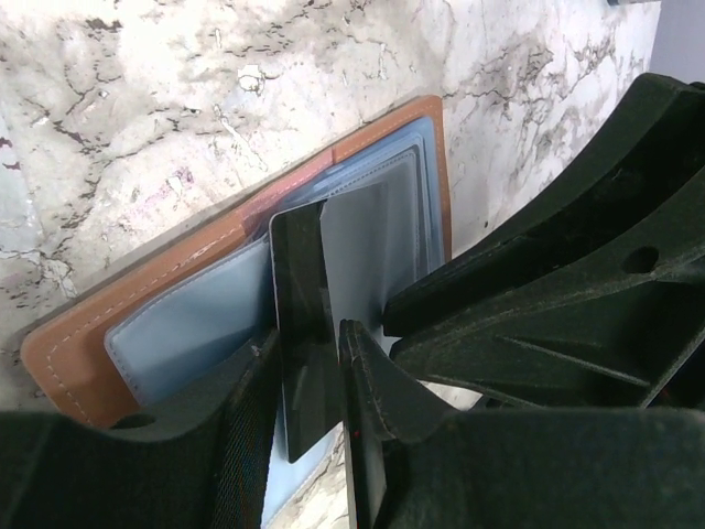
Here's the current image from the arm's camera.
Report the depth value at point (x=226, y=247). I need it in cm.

around 12.7 cm

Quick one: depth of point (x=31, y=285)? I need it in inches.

around 3.7 in

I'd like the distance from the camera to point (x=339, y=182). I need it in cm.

around 15.2 cm

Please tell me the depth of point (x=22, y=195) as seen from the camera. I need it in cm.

around 8.9 cm

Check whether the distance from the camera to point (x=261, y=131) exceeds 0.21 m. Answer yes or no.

no

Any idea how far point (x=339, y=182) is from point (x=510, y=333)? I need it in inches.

around 2.9 in

